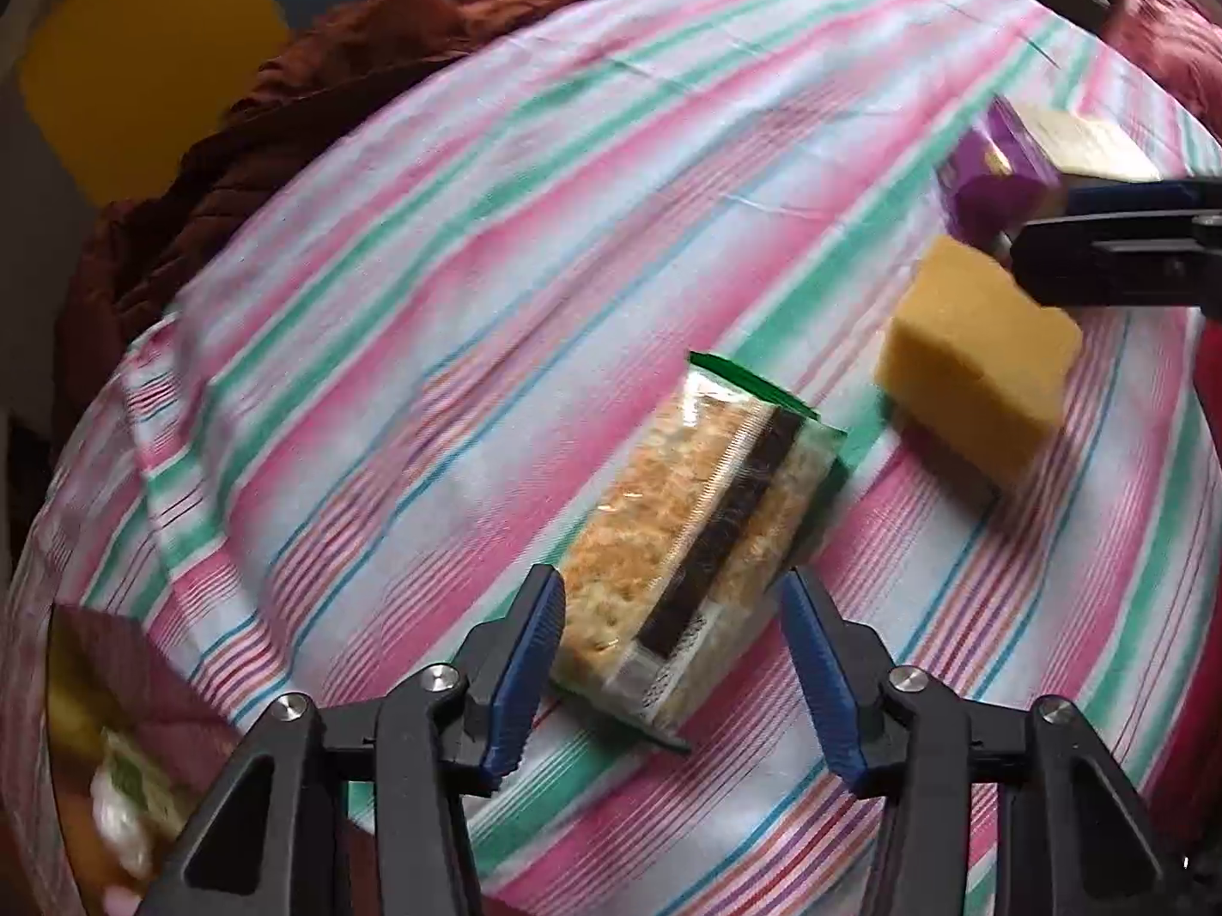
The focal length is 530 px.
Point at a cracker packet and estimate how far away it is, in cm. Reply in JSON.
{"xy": [671, 566], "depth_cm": 13.2}
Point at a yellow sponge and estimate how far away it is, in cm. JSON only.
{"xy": [976, 360], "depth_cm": 12.7}
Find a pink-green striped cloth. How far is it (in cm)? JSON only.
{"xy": [385, 407], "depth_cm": 17.5}
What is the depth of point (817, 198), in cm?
20.7
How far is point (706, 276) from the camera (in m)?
0.19
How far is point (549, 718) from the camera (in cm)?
13.4
